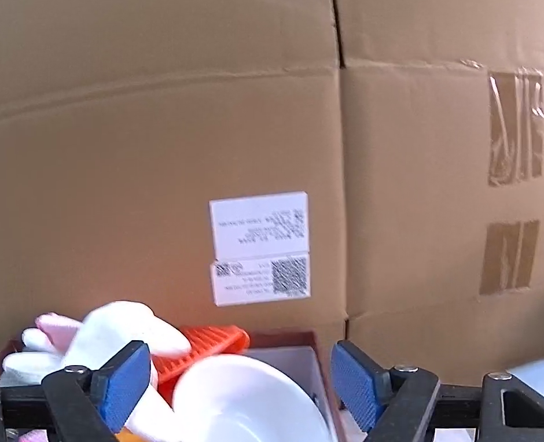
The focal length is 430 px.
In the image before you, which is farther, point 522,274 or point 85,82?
point 522,274

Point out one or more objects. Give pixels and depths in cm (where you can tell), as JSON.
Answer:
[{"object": "box", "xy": [290, 336], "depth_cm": 38.6}, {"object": "white bowl", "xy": [255, 414]}, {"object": "glove", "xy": [116, 333]}]

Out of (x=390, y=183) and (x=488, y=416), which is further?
(x=390, y=183)

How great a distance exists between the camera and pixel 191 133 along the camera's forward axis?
1.050ft

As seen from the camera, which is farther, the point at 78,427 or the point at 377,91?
the point at 377,91

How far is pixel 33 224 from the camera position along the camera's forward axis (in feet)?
1.062

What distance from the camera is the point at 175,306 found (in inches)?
14.20

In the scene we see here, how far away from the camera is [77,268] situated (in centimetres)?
33.7

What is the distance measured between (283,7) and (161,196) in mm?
176

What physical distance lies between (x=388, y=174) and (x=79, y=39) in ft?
0.897

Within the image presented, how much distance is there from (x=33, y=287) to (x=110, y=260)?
0.083 m

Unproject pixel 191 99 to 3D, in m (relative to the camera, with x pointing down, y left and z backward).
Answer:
(-0.092, 0.060, -0.313)

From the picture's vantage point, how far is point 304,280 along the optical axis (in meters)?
0.374

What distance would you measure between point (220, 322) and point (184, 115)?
0.182 m

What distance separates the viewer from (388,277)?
0.388 meters

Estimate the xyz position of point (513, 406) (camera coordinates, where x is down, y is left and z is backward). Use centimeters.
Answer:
(3.8, -5.2, -7.5)

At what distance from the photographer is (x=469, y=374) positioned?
17.84 inches

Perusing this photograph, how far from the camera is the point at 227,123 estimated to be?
1.058 feet
